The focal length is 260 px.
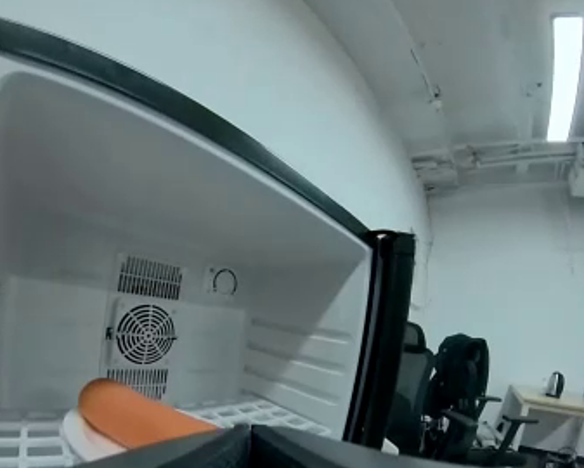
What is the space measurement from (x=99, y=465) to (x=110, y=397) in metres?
0.16

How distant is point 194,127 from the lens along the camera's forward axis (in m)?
0.15

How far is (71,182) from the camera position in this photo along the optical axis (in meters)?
0.17

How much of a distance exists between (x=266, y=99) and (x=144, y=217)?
106.5 cm

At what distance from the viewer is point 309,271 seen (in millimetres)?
373

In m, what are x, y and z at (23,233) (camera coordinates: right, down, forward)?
(-0.276, -0.018, 0.193)

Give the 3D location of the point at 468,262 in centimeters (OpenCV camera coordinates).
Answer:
(212.2, 25.2, 293.8)

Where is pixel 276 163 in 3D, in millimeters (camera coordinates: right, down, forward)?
(-11, -55, 208)

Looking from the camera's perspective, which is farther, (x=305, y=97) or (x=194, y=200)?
(x=305, y=97)

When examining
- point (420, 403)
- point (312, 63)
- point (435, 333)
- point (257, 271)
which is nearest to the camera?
point (257, 271)

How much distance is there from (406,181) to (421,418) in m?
2.21

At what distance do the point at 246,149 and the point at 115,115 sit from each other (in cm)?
8.7

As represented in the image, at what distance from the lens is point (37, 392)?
17.1 centimetres

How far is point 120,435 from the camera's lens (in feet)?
0.44

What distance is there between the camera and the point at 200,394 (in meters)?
0.34

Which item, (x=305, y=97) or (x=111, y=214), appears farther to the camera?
(x=305, y=97)

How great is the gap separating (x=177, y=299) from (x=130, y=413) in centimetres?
20.1

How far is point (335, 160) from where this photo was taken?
1.58 meters

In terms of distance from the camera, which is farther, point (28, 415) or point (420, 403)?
point (420, 403)

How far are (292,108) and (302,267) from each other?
3.718 feet

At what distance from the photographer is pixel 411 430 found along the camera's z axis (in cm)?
117.7

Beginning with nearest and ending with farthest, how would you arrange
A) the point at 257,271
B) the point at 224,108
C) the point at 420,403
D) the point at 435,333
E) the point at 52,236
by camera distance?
the point at 52,236, the point at 257,271, the point at 224,108, the point at 420,403, the point at 435,333

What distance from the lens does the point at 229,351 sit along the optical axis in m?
0.39
